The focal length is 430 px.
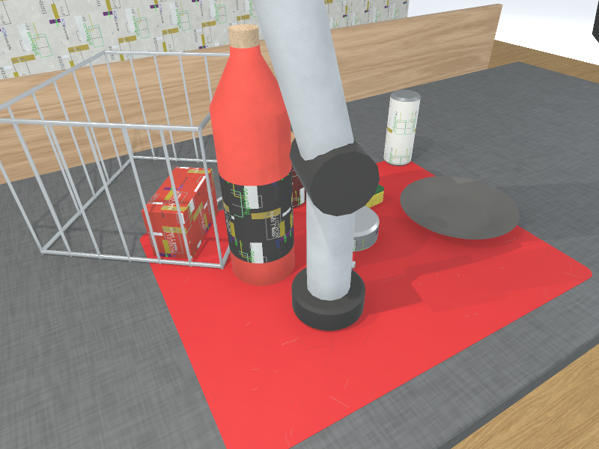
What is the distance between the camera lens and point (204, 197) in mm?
649

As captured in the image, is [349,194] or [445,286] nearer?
[349,194]

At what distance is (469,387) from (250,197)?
31.0cm

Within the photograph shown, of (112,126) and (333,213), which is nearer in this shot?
(333,213)

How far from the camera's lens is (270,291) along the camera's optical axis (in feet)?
1.850

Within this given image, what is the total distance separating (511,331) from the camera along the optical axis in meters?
0.506

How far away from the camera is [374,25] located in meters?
1.175

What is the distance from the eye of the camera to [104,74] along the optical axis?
90.2 centimetres

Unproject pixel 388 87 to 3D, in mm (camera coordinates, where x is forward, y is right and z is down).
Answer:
(1317, 275, -419)

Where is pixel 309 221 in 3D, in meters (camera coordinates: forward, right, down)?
(0.451, 0.011, -0.004)

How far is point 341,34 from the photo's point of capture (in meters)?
1.140

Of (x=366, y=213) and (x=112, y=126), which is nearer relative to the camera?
(x=112, y=126)

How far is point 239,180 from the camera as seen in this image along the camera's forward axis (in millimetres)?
479

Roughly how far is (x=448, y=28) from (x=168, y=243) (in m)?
1.146

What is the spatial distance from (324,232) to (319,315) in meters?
0.107

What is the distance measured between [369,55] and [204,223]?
814 millimetres

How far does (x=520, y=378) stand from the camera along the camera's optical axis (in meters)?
0.455
